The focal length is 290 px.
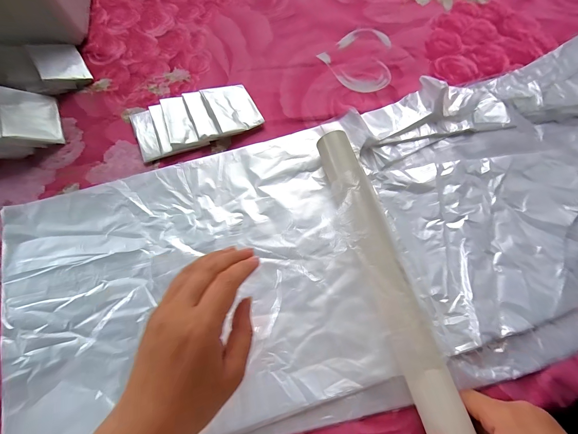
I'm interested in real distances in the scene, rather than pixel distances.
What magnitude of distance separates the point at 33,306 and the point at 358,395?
35.9cm

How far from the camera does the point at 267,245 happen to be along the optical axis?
1.088ft

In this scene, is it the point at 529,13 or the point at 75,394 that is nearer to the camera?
the point at 75,394

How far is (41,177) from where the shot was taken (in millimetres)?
380

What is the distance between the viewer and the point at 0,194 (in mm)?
370

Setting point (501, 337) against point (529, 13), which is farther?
point (529, 13)

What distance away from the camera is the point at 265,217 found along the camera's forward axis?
13.65 inches

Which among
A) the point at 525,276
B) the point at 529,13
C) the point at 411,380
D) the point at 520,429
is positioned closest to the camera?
the point at 520,429

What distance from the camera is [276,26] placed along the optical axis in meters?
0.47

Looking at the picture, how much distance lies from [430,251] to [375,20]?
0.39m

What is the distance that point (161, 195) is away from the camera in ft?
1.17

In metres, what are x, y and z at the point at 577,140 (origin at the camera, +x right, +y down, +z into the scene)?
(0.362, -0.096, 0.358)

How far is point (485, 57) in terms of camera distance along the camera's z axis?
1.403 ft

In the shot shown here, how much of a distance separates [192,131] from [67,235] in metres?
0.20

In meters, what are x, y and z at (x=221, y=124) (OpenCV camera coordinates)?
(-0.092, -0.125, 0.387)

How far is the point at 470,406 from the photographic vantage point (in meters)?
0.25

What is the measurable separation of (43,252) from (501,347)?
521 mm

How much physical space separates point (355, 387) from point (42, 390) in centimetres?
31.3

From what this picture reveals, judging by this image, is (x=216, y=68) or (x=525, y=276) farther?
(x=216, y=68)

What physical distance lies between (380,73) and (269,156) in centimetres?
21.9

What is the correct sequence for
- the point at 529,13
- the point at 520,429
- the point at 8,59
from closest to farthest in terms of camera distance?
the point at 520,429, the point at 8,59, the point at 529,13

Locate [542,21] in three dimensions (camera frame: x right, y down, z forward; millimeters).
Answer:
(398, -308, 449)

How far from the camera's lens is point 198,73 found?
44.3 centimetres
